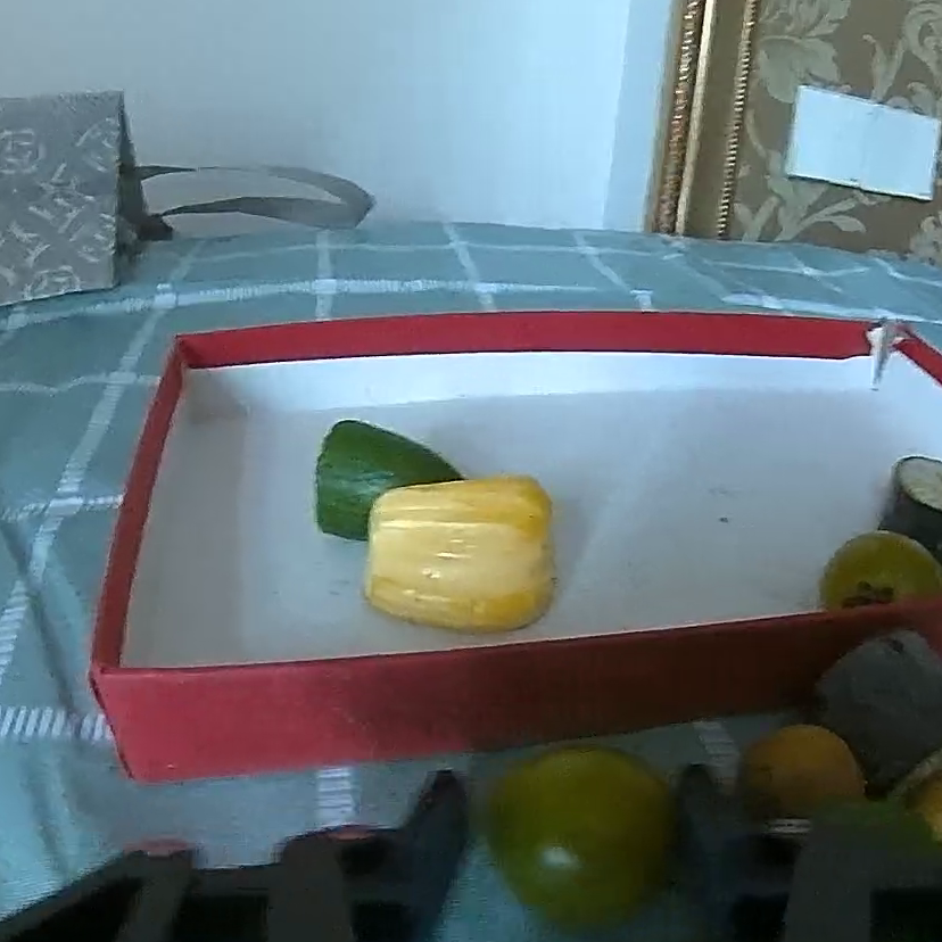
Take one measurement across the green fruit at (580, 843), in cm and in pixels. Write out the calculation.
True size: about 3.2 cm
Edge pixels: (580, 746), (580, 926)
Apparent size = 926 - 746 = 180 px
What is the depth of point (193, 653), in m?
0.199
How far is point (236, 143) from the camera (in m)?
0.645
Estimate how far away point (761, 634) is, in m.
0.185
